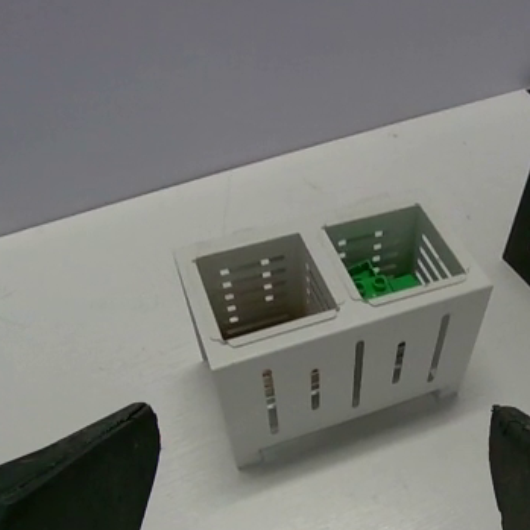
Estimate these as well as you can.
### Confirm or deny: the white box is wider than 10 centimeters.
Yes

